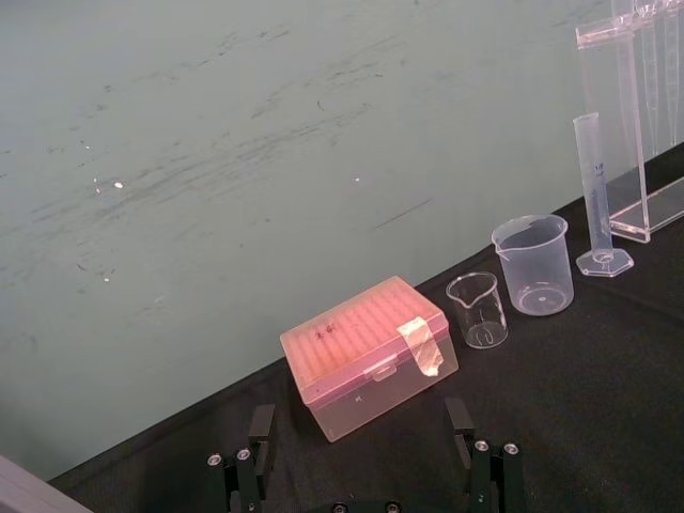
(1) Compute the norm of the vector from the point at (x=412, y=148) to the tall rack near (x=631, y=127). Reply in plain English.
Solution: approx 0.37 metres
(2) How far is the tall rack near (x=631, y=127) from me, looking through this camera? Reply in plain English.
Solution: I'd say 0.32 metres.
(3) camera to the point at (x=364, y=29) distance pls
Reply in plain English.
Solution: Close to 0.60 metres.
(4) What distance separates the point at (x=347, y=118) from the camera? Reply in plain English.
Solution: Roughly 0.63 metres.
